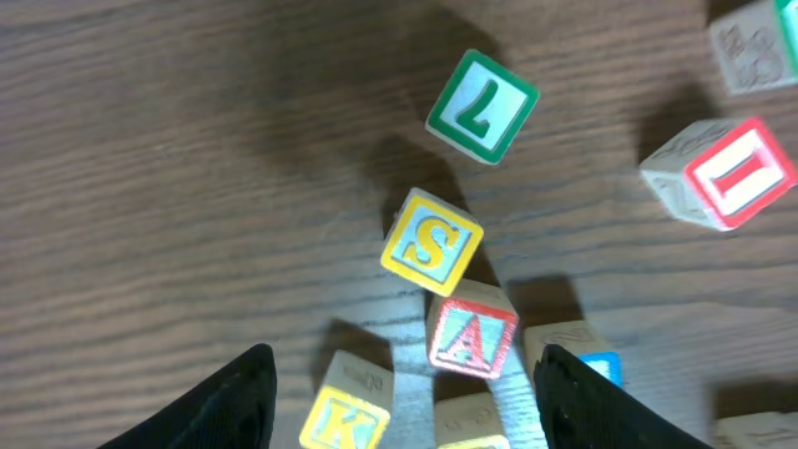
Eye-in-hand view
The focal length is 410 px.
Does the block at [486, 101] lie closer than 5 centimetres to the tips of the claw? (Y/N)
N
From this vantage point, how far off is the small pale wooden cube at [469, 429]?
17.0 centimetres
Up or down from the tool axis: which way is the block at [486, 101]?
up
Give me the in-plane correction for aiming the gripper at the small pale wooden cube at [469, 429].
2.9 centimetres to the right, then 8.1 centimetres down
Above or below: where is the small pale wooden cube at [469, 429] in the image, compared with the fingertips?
below
